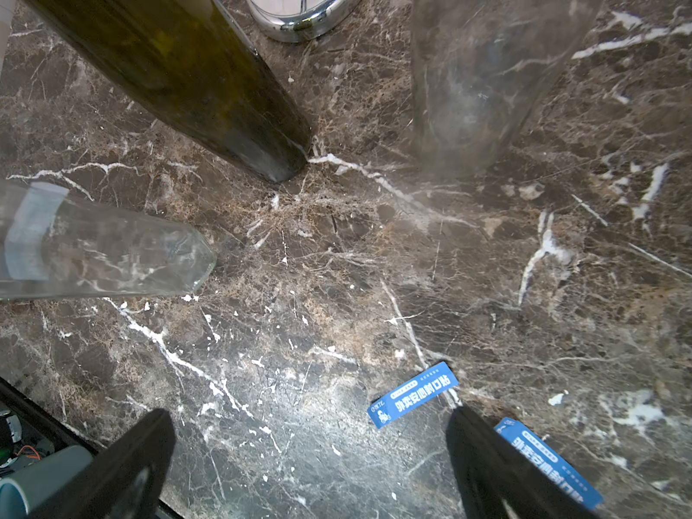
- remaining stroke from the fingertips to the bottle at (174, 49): 11 centimetres.
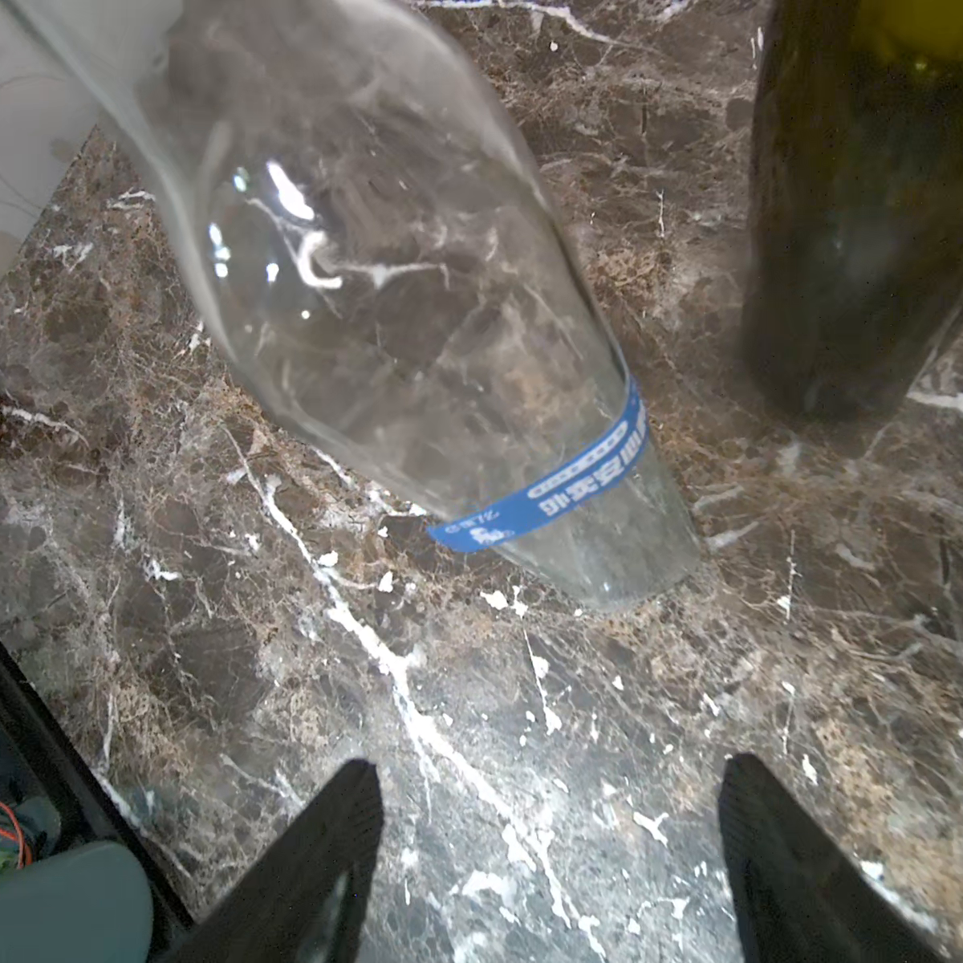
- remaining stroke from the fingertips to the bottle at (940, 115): 5 centimetres.
